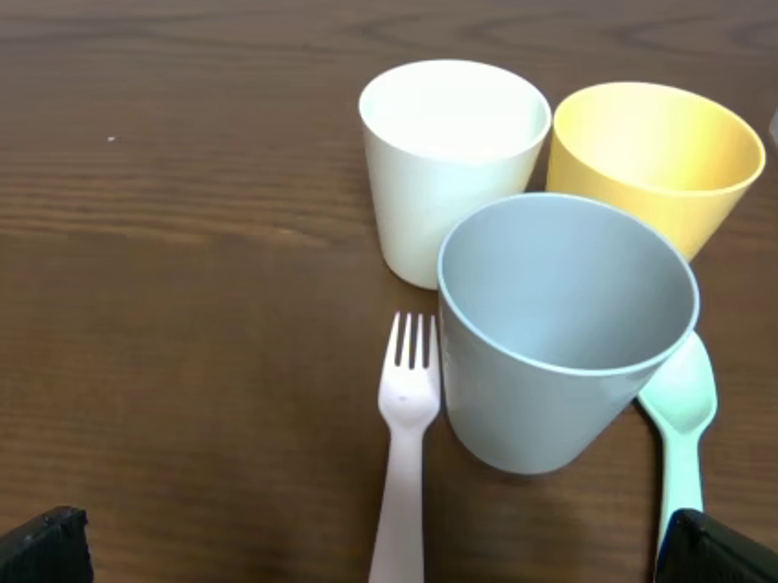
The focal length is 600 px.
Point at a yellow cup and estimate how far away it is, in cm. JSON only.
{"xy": [657, 153], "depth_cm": 25.8}
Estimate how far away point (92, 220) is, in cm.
32.7
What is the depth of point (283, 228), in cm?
32.0
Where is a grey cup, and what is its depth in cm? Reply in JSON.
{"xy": [567, 285], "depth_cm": 21.9}
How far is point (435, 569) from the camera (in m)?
0.21
